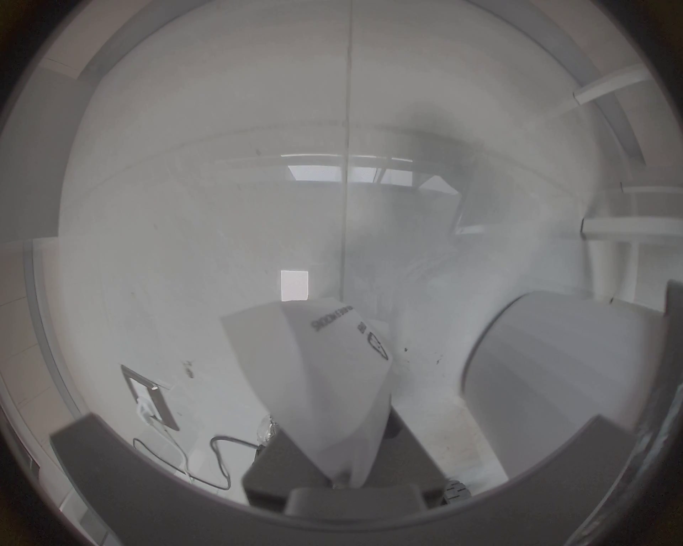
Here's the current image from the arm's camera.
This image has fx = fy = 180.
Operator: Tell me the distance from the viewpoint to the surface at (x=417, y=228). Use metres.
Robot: 0.152 meters
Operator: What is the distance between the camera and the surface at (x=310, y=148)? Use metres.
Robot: 0.140 meters
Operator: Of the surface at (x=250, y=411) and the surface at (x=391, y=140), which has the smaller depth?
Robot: the surface at (x=391, y=140)
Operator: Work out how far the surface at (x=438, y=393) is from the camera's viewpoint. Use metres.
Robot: 0.176 meters
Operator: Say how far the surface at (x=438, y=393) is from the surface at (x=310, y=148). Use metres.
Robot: 0.288 meters
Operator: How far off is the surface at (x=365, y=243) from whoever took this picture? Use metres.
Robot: 0.154 meters
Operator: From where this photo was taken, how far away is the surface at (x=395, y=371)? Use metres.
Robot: 0.170 meters
